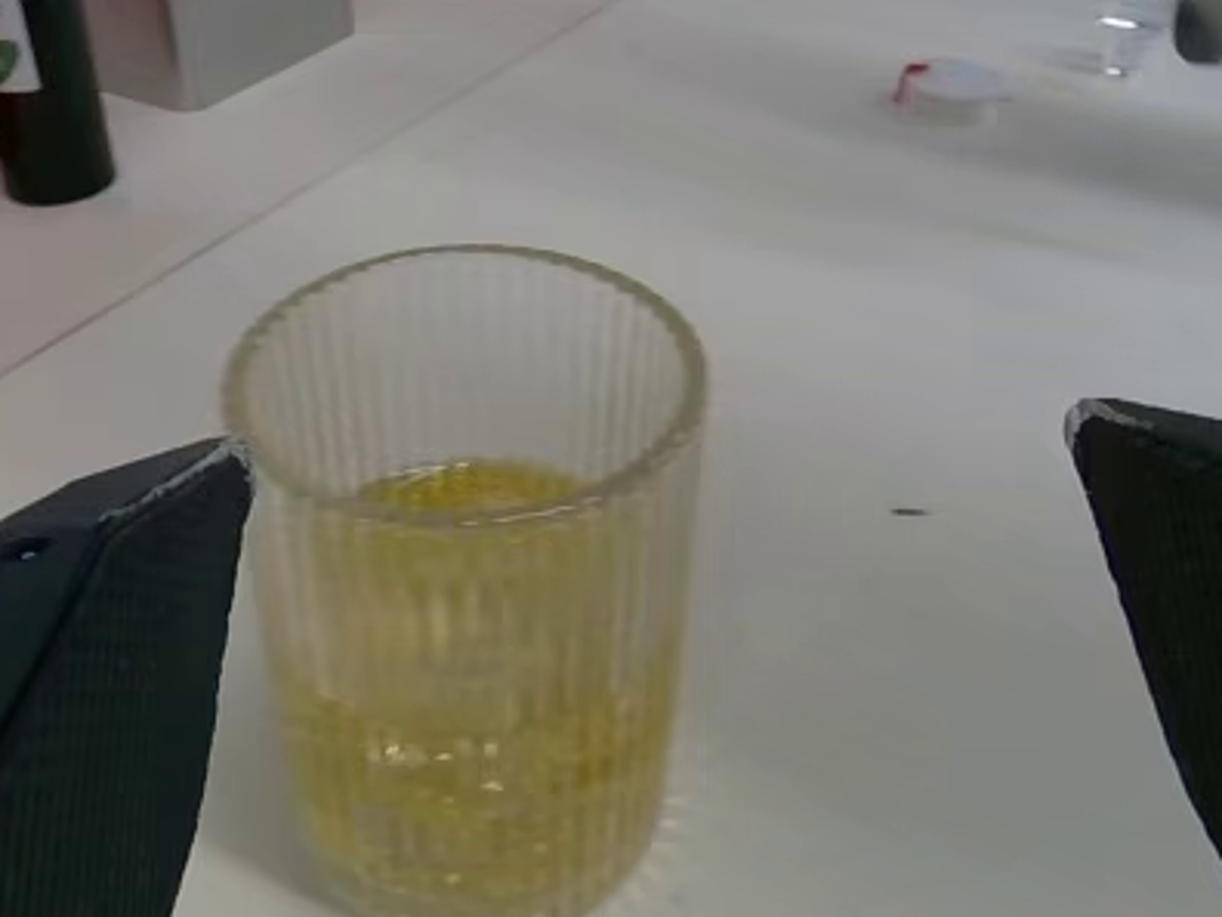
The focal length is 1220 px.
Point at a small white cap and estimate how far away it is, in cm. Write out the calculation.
Location: (939, 87)
Edges: (896, 91), (1007, 91)
Size in pixels = 1007 - 896 = 111 px
True size ≈ 4.4 cm
Distance from the camera = focal length * true size / size in pixels = 1220 * 4.4 / 111 = 48.4 cm
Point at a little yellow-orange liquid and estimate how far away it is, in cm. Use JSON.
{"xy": [513, 696], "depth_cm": 16.5}
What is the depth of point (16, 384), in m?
0.326
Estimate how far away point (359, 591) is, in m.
0.155
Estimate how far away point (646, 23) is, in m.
0.550
